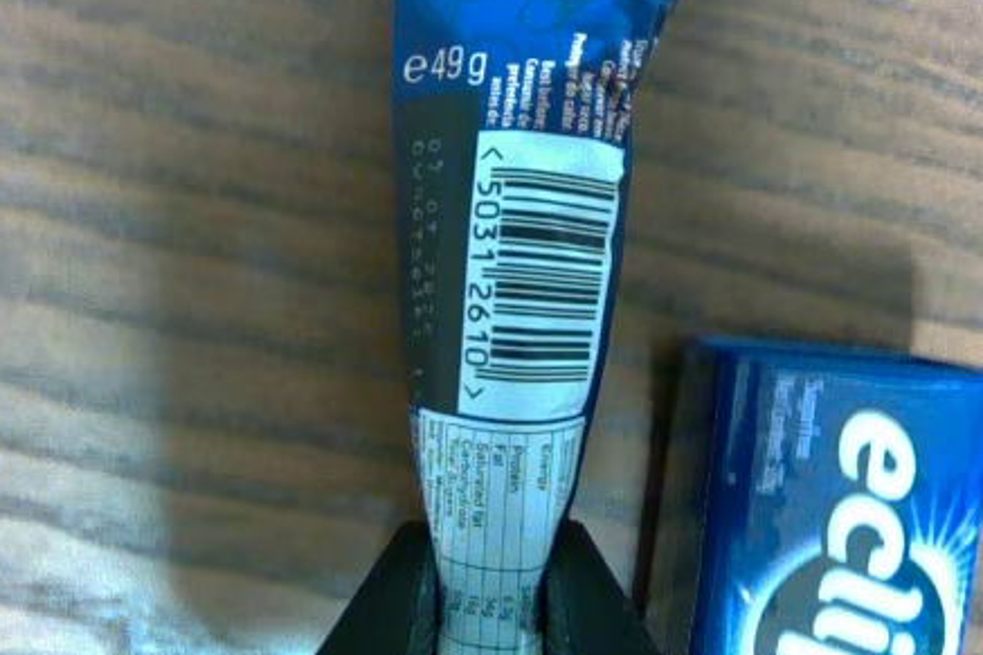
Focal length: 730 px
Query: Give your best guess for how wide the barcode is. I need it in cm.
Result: about 1.5 cm
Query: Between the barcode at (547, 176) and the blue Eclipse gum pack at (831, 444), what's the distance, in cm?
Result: about 4.9 cm
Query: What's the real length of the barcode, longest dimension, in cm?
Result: about 3.0 cm
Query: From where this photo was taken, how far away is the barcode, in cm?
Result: about 7.7 cm
